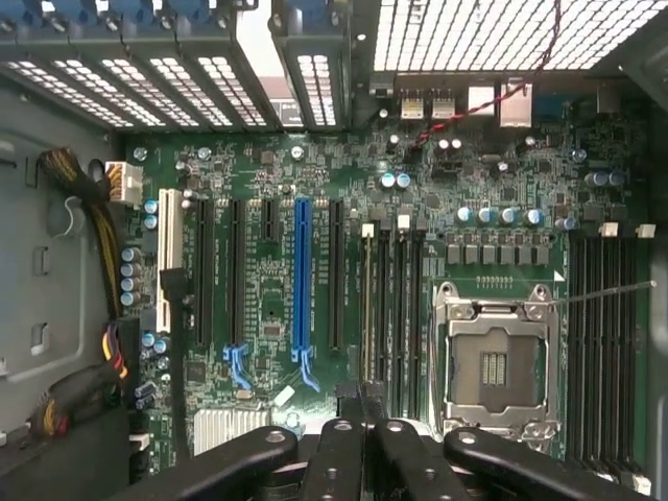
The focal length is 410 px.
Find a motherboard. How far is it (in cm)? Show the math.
Position in the image: (374, 255)
Edges: (124, 294), (642, 277)
Size in pixels = sqrt((642 - 124)**2 + (294 - 277)**2) = 518 px
Real size ~ 31.3 cm
Distance = focal length * real size / size in pixels = 410 * 31.3 / 518 = 24.8 cm
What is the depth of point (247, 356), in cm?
25.5
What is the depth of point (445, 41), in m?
0.185
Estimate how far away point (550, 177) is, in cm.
24.7
